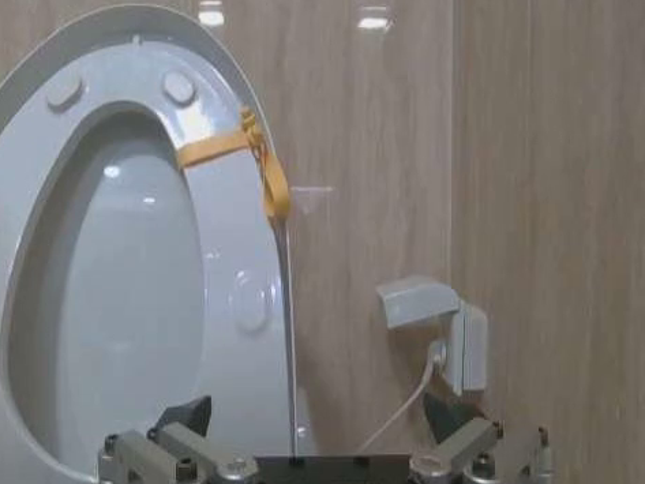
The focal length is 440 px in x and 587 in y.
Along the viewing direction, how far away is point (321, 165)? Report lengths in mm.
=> approx. 777mm
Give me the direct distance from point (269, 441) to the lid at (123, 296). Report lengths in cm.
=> approx. 22.2cm
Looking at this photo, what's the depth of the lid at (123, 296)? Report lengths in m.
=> approx. 0.487m
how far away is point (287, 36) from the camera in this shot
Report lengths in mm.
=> approx. 781mm
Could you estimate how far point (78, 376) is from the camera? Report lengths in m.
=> approx. 0.469m
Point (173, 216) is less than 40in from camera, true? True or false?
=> true
